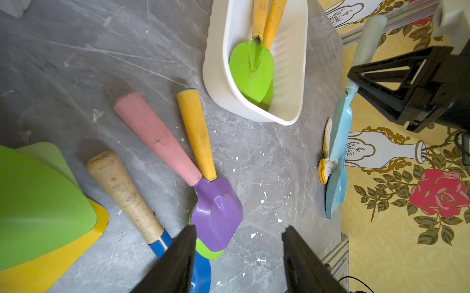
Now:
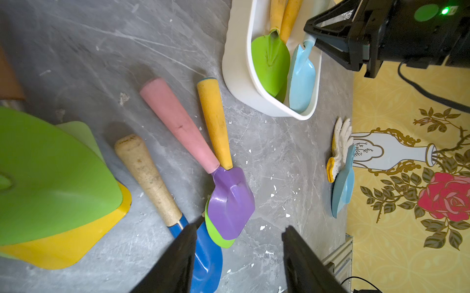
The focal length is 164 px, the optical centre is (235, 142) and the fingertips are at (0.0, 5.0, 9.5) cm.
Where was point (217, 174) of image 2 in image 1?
[200, 187]
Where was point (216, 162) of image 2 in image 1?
[197, 174]
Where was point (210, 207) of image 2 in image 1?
[193, 221]
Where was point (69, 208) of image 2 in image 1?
[34, 235]
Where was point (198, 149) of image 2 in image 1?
[177, 162]
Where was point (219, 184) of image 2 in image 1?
[202, 197]
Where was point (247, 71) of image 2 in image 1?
[226, 81]
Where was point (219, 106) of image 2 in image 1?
[199, 116]
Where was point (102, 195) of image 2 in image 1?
[75, 217]
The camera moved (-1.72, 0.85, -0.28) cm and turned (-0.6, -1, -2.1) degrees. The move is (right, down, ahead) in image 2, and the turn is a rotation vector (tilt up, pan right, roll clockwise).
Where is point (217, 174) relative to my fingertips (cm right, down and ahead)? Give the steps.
Same point in image 1: (200, 187)
Lens distortion: small
Corrected for the turn = (200, 187) rotated by (0.6, 1, 2.1) degrees = (201, 184)
Shift in x = 201 - 217 = -16 px
Pixels from centre = 201 - 235 = -34 px
Depth = (focal length * move right - pixels from centre * move ahead) / shift = (164 * (-1.72) - (-34) * (-0.28)) / (-16) = (-282.08 - 9.52) / (-16) = -291.6 / (-16) = 18.2 cm
Right of the camera ≈ -1.9 cm
Down from the camera ≈ 3.4 cm
From the fingertips = (right, down, depth) - fingertips = (-1.9, 3.4, 18.2) - (0.0, 5.0, 9.5) = (-1.9, -1.6, 8.7) cm
Would closing now pinch that exact spot? no
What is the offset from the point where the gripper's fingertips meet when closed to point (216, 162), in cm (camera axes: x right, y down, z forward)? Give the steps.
Same point in image 1: (197, 174)
Lens distortion: small
Corrected for the turn = (197, 174) rotated by (0.6, 1, 2.1) degrees = (199, 171)
Shift in x = 199 - 216 = -17 px
Pixels from centre = 199 - 235 = -36 px
Depth = (focal length * move right - pixels from centre * move ahead) / shift = (164 * (-1.72) - (-36) * (-0.28)) / (-17) = (-282.08 - 10.08) / (-17) = -292.16 / (-17) = 17.2 cm
Right of the camera = (x - centre x) * depth / focal length = (216 - 235) * 17.2 / 164 = -2.0 cm
Down from the camera = (y - centre y) * depth / focal length = (162 - 142) * 17.2 / 164 = 2.1 cm
From the fingertips = (right, down, depth) - fingertips = (-2.0, 2.1, 17.2) - (0.0, 5.0, 9.5) = (-2.0, -2.9, 7.7) cm
Would closing now pinch that exact spot? no
